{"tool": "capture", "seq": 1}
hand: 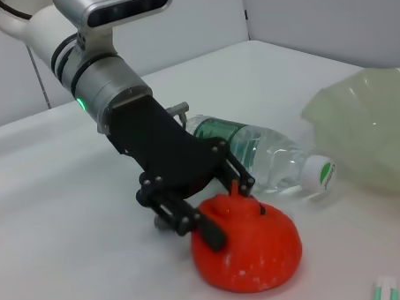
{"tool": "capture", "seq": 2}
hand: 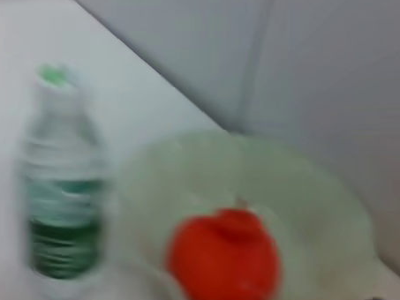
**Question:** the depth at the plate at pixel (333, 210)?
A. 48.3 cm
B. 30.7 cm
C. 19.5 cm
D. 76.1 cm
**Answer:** A

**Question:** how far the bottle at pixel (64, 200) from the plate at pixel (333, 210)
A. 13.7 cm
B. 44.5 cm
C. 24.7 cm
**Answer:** C

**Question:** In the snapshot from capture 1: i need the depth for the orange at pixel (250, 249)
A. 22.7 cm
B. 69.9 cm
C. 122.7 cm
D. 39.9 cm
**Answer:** D

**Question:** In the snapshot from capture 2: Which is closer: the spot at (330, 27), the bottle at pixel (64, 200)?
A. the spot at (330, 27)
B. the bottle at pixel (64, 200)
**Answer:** B

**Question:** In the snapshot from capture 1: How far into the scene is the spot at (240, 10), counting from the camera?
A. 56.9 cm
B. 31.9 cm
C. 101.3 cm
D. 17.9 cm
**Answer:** C

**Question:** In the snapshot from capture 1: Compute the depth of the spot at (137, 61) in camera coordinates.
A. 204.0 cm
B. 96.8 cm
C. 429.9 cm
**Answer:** B

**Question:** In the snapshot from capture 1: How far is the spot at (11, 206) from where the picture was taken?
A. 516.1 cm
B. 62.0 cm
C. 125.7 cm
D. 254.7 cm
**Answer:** B

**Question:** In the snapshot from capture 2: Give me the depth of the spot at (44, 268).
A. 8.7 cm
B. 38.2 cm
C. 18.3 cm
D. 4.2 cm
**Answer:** B

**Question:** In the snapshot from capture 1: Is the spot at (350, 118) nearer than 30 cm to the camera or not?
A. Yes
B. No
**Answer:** B

